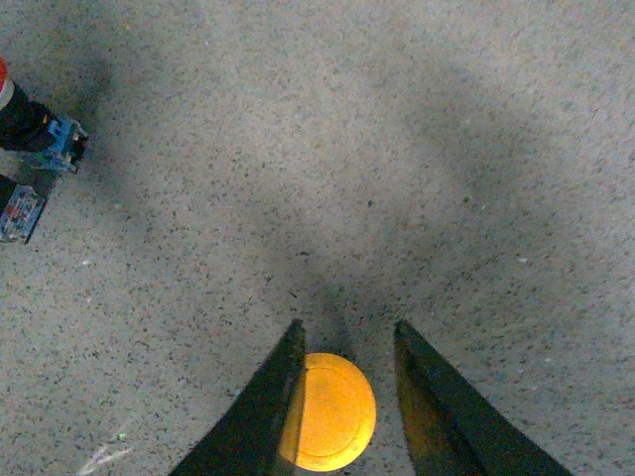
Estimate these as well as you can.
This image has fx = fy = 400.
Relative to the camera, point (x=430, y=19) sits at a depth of 272 millimetres.
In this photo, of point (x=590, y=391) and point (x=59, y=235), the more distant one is point (x=59, y=235).
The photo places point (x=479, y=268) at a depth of 212 millimetres.
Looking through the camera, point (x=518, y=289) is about 207 millimetres away.
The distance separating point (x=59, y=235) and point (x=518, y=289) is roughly 274 millimetres.
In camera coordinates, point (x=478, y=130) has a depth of 240 millimetres.
